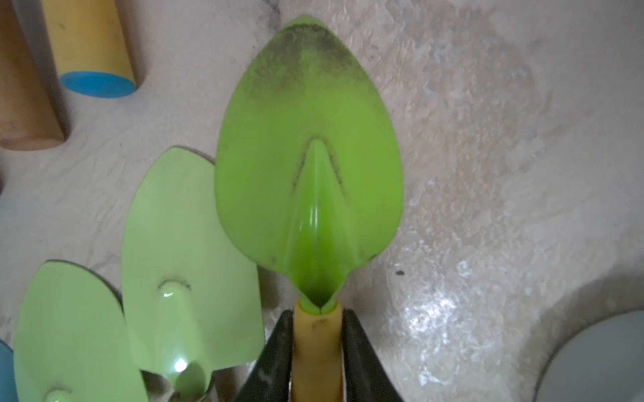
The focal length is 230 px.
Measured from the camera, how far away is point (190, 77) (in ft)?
0.37

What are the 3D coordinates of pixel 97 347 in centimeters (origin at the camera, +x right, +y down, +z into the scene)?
(-11.7, 7.3, 11.9)

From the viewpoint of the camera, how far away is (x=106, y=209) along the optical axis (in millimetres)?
119

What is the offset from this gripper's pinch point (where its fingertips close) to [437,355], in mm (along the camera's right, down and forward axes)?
(52, 15, 5)

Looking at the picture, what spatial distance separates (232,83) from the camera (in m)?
0.11

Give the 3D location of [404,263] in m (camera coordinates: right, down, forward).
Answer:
(0.038, 0.027, 0.101)

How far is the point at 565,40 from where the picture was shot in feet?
0.30

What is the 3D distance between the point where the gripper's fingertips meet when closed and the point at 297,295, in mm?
19

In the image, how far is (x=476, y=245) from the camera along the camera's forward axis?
0.10 meters

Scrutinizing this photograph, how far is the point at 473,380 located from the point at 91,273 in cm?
19.5

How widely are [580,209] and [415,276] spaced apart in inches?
2.78

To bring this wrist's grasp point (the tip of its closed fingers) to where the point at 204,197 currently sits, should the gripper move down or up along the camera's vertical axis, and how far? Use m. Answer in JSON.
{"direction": "up", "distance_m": 0.051}

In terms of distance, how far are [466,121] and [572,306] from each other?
8.4cm

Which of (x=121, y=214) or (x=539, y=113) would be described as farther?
(x=121, y=214)

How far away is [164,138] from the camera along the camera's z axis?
114 mm

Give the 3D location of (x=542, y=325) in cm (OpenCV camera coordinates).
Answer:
(9.5, 5.0, 9.5)

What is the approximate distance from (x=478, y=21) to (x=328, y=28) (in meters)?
0.06

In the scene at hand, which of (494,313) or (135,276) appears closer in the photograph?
(494,313)

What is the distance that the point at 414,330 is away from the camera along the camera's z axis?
10.2cm

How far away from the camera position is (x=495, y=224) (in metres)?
0.10

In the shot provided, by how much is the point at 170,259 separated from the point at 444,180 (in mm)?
135

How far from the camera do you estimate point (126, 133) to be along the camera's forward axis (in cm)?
11.6

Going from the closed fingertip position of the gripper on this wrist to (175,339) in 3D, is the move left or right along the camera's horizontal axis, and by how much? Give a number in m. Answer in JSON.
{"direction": "left", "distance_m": 0.064}

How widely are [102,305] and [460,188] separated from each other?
0.617ft

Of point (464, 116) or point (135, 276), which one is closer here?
point (464, 116)
